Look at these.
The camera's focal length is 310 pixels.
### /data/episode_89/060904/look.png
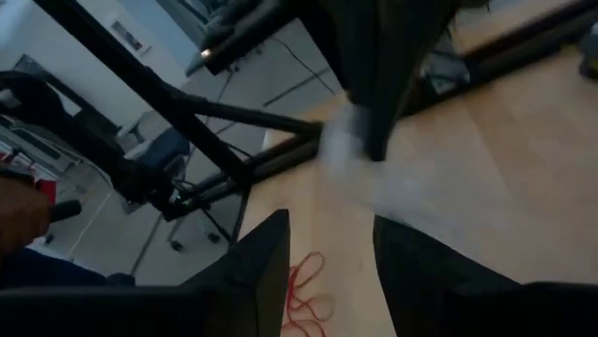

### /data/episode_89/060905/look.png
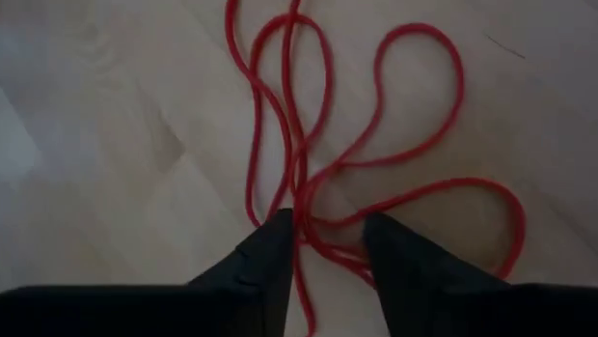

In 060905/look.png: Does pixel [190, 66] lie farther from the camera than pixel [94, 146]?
nope

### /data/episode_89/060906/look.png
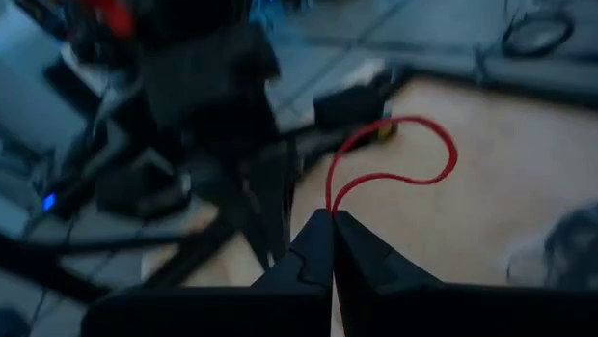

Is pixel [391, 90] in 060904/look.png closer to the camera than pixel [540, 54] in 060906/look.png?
yep

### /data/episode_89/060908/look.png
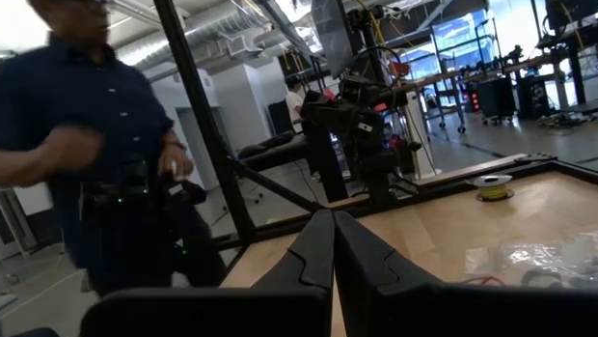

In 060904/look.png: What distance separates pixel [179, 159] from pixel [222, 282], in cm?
around 183.3 cm

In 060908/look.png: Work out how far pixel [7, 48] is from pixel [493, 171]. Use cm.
around 504.6 cm

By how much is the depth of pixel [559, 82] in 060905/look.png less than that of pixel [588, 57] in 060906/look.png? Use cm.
123.1 cm

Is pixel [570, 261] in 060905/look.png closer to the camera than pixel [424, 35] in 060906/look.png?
yep

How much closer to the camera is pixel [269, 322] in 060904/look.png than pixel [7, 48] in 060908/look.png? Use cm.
357.4 cm

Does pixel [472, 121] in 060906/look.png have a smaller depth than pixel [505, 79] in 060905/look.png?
nope

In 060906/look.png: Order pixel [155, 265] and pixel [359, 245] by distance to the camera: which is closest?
pixel [359, 245]

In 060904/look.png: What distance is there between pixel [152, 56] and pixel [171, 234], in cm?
around 359.1 cm

